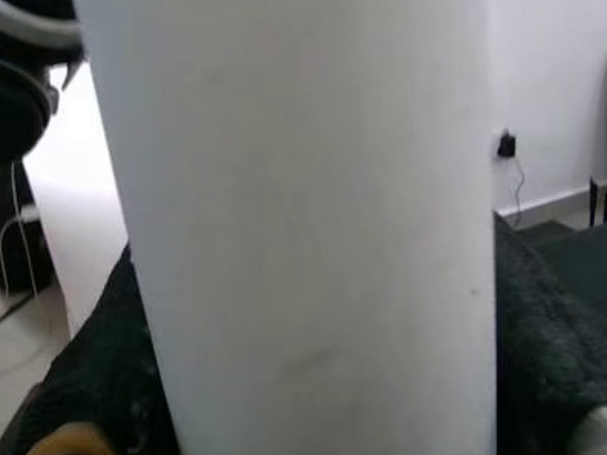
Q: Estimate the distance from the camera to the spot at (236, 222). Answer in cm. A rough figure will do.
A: Looks like 6 cm.
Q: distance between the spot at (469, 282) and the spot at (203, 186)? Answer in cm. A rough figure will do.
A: Estimated: 3 cm.
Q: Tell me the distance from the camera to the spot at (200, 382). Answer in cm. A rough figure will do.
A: 6 cm or so.
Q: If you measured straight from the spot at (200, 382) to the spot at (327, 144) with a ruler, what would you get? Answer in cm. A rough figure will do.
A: About 3 cm apart.
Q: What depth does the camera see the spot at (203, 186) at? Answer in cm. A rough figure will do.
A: Close to 6 cm.
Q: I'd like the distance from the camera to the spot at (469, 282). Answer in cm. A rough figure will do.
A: Its depth is about 6 cm.
